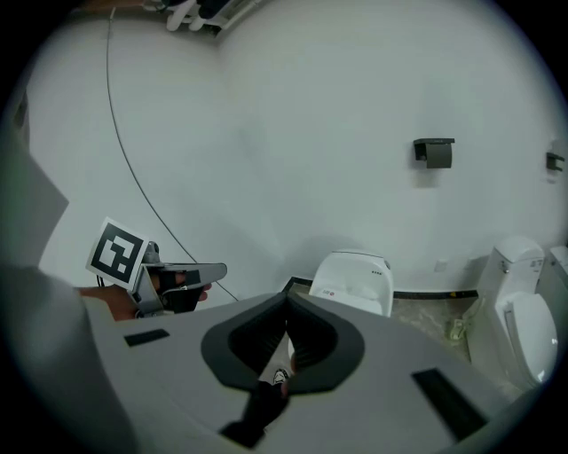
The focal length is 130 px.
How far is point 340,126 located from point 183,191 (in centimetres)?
89.0

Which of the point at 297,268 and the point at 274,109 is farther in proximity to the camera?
the point at 297,268

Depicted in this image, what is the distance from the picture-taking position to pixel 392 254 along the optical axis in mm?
722

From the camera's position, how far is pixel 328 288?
2.164 feet

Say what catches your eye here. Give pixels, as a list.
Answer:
- paper holder (433, 152)

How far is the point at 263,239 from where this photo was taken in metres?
1.06

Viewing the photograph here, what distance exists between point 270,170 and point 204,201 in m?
0.49

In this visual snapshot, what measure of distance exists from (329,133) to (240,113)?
0.70 m

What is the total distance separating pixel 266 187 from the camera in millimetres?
989

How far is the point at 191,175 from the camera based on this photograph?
61.5cm

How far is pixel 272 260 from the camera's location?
114.1 cm

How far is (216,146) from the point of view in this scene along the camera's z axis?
72.4 centimetres

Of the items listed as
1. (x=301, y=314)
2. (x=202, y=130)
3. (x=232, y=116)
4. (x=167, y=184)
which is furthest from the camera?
(x=232, y=116)

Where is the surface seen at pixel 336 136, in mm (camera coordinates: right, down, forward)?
(268, -480, 610)

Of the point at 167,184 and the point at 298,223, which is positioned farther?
the point at 298,223

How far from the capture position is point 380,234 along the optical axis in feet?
2.36

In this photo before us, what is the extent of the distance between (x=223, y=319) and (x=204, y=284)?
149mm

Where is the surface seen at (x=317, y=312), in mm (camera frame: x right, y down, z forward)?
(19, 52, 71)
